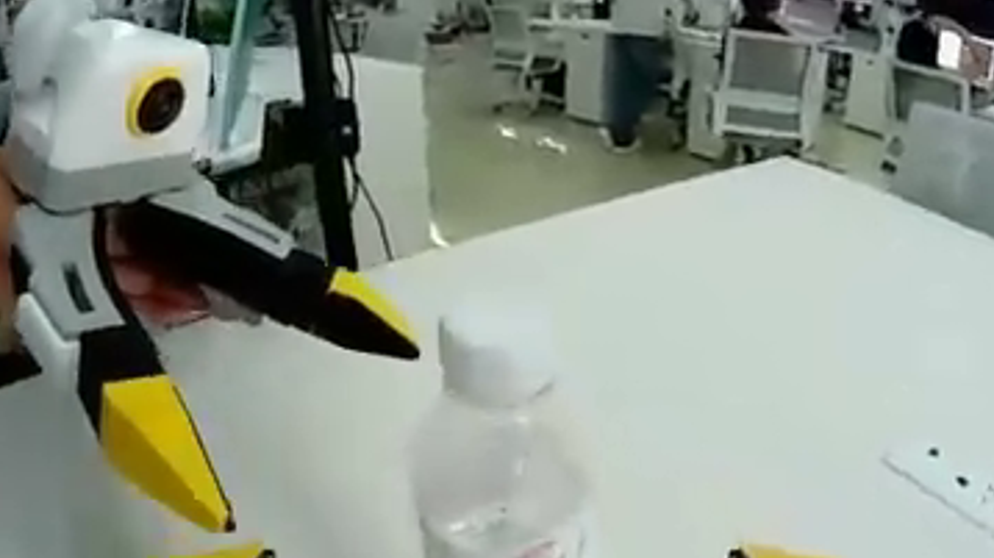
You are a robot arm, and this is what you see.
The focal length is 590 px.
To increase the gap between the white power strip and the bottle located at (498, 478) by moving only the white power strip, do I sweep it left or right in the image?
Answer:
right
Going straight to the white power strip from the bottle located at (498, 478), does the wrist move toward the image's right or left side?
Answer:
right
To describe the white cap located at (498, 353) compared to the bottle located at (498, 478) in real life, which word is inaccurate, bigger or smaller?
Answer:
bigger
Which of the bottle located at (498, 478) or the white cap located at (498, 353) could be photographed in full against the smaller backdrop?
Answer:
the white cap
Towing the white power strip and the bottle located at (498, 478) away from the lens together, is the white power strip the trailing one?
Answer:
no
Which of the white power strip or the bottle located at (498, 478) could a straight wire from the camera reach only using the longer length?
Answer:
the white power strip
